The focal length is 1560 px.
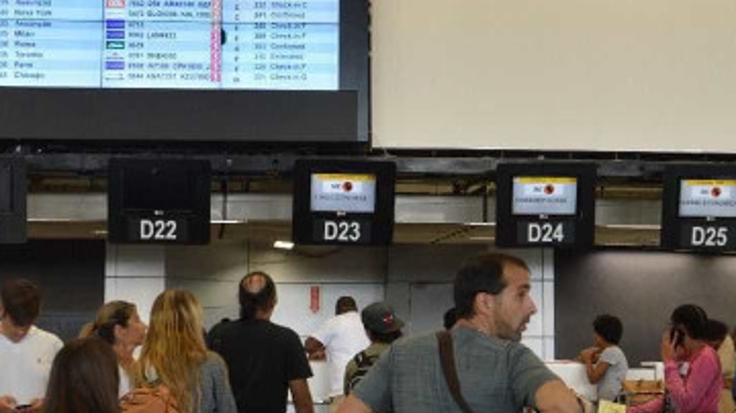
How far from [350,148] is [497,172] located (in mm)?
971

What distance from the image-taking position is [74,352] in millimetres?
4182

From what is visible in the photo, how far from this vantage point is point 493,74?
34.0ft

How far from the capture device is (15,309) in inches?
243

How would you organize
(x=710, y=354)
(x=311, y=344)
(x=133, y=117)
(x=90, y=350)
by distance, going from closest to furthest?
(x=90, y=350) → (x=710, y=354) → (x=133, y=117) → (x=311, y=344)

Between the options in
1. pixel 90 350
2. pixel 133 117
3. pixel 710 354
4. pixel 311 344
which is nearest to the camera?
pixel 90 350

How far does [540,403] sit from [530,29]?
6987 millimetres

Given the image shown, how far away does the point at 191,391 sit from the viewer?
19.1 ft

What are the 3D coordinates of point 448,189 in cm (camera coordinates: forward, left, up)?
(1373, -70, 15)

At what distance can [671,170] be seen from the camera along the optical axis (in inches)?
412

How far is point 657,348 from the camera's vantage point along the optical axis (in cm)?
1680

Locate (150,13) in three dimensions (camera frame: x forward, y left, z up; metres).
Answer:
(9.66, 1.35, 1.20)

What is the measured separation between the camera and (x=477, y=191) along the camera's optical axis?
12.9 metres

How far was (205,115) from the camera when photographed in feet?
32.0

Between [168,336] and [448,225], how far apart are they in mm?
7928

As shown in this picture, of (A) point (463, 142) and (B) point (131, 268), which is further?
(B) point (131, 268)

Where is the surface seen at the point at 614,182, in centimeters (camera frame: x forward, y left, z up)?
(1203, -187, 18)

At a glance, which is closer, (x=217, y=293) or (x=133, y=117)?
(x=133, y=117)

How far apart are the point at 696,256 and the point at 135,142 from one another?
8.80m

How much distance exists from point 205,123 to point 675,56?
3.21 m

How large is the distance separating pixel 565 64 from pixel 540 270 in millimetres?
4839

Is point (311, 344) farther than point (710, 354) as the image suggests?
Yes

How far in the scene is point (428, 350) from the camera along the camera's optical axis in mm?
3932
